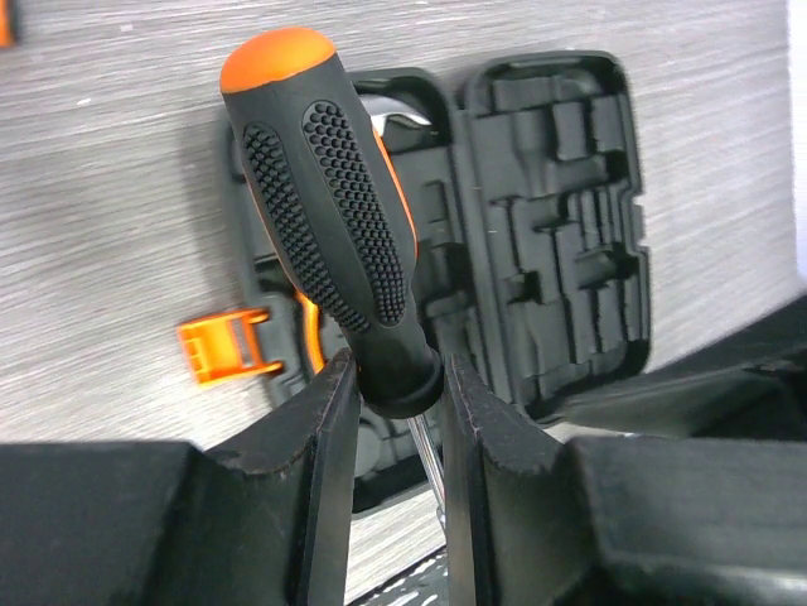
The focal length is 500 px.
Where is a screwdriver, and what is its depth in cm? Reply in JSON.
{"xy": [329, 198], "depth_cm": 9.9}
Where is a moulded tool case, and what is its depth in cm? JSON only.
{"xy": [522, 177], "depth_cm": 34.3}
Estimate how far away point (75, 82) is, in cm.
23.6
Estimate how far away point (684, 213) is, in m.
0.452
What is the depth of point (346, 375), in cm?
12.0
